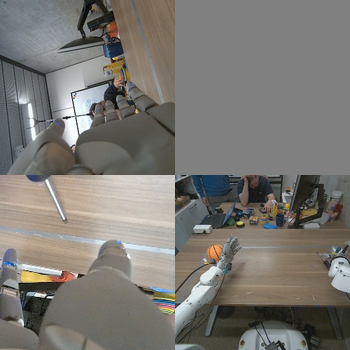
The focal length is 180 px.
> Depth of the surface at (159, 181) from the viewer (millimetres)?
about 202 millimeters
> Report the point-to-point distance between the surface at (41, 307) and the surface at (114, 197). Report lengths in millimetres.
about 819 millimeters
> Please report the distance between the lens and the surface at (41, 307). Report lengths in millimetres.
about 948 millimeters
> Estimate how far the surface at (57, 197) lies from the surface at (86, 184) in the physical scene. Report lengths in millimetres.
about 37 millimeters
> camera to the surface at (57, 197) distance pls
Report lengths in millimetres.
about 223 millimeters
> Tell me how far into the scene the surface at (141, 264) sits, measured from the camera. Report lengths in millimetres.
about 429 millimeters
